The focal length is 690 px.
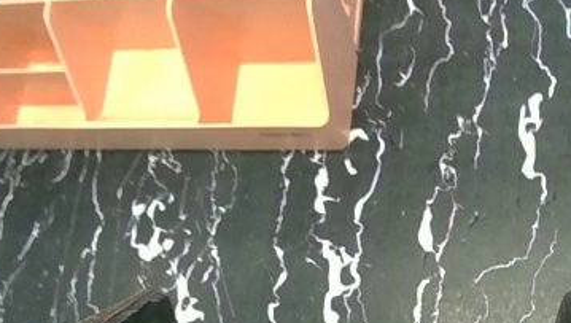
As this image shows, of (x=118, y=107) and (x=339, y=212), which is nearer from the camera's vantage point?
(x=339, y=212)

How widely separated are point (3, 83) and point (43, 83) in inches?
0.95

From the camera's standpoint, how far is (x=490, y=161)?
1.309 ft

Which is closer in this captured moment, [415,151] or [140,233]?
[415,151]

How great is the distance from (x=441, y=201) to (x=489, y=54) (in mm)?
97

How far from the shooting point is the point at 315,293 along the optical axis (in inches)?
16.30

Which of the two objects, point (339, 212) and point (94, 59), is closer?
point (339, 212)

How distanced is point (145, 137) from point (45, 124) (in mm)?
64

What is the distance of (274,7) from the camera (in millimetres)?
397

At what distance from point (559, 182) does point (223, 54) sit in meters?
0.22

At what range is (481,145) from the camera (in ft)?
1.33

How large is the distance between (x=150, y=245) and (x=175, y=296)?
1.56 inches

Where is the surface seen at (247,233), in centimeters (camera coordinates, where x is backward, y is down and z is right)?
(-44.3, 4.6, -2.3)

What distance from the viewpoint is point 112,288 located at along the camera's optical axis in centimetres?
46.7

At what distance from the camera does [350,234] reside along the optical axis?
418mm

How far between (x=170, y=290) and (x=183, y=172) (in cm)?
7.8

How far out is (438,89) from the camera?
0.42 m

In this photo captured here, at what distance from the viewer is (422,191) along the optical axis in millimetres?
409

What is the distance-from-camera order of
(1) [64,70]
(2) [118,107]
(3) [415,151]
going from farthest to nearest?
(2) [118,107] > (1) [64,70] > (3) [415,151]

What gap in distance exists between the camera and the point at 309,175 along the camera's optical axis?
1.443 feet

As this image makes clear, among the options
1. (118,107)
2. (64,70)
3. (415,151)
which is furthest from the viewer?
(118,107)

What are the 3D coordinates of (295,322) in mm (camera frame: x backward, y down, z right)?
(-413, 97, 6)

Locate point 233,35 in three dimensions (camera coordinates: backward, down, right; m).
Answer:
(-0.437, -0.075, -0.030)
